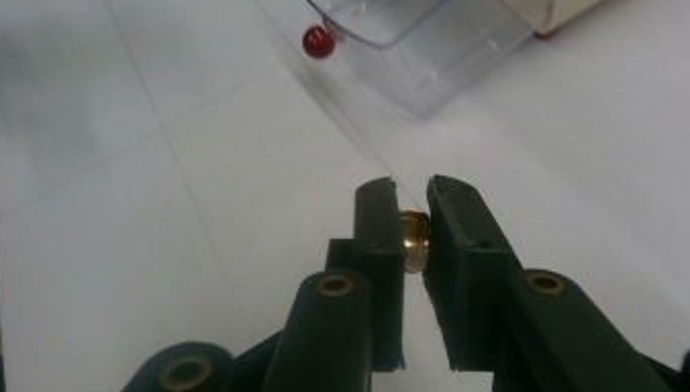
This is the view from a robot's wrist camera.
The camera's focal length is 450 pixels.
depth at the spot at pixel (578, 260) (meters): 0.18
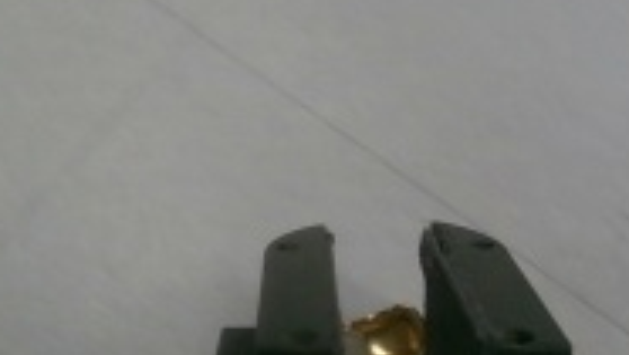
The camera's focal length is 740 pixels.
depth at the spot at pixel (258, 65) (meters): 0.15
